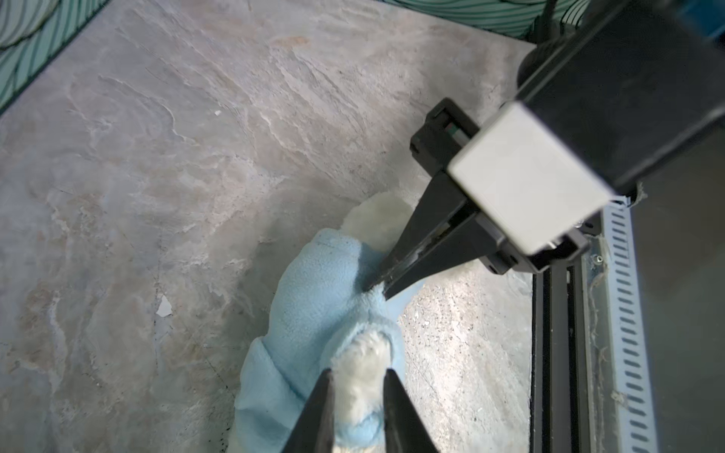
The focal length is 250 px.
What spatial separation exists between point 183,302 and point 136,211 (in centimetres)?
12.4

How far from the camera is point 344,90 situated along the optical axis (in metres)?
0.386

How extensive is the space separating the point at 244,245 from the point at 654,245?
0.526 m

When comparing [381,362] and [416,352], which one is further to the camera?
[416,352]

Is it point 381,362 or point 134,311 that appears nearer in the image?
point 381,362

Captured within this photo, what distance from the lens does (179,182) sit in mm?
317

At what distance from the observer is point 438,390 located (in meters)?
0.262

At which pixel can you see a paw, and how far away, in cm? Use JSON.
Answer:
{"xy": [364, 351], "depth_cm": 12.1}

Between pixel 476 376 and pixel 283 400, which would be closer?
pixel 283 400

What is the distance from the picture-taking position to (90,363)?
247 millimetres

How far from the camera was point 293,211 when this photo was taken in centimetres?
31.5

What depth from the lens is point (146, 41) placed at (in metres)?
0.390

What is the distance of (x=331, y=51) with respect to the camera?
41.2 cm

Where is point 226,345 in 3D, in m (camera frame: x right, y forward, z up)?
(-0.134, 0.261, -0.108)

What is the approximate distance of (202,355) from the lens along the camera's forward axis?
25.7cm

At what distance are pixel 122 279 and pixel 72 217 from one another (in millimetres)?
100

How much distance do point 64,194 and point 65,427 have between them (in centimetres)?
23.5

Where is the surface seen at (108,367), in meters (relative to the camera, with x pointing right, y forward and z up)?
(-0.242, 0.248, -0.122)
